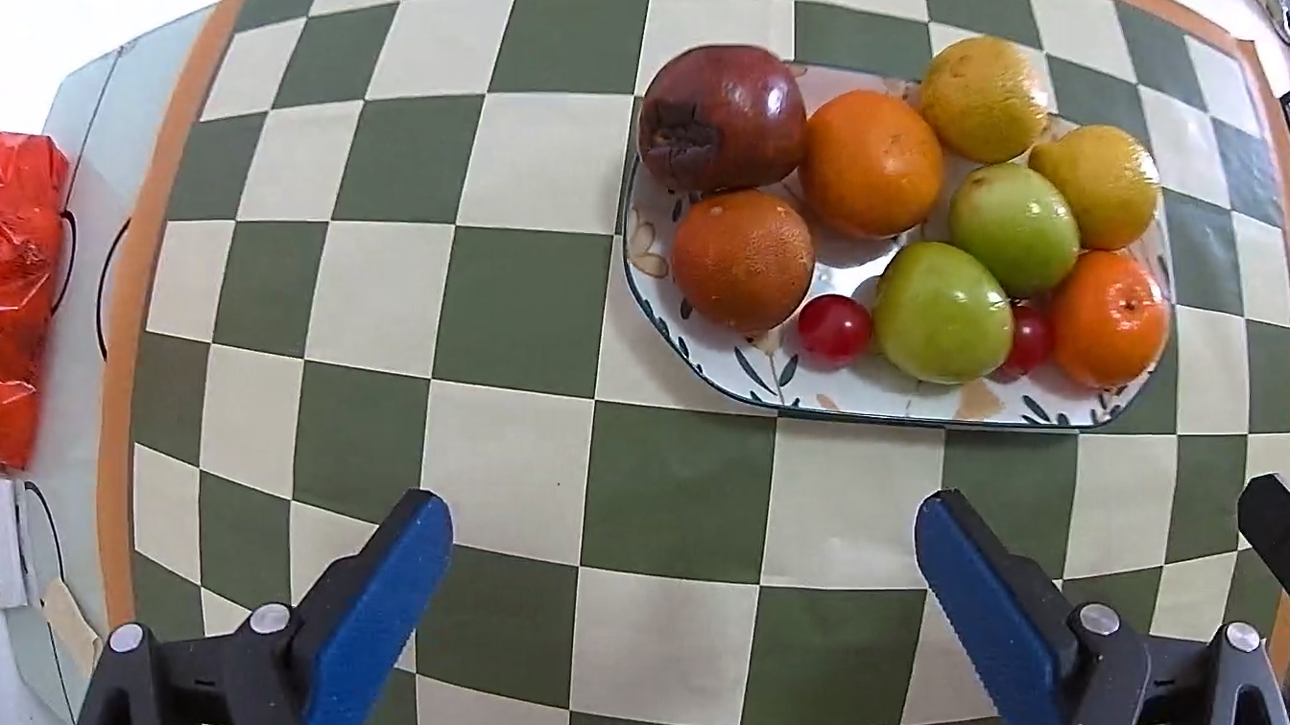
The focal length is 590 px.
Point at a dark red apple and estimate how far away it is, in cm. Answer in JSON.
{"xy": [721, 121], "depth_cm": 19.4}
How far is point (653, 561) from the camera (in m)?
0.243
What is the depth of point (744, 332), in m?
0.248
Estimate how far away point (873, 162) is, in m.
0.212
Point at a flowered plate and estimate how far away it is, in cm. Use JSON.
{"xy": [763, 371], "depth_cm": 23.8}
